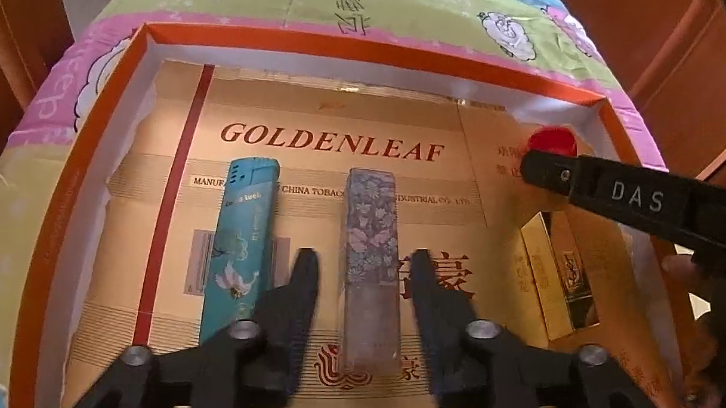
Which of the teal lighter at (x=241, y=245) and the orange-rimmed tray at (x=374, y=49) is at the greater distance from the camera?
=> the orange-rimmed tray
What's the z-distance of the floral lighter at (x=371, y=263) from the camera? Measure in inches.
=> 5.0 in
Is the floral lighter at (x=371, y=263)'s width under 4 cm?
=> yes
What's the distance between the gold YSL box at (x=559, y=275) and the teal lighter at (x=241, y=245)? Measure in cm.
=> 13.3 cm
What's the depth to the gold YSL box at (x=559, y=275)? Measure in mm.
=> 141 mm
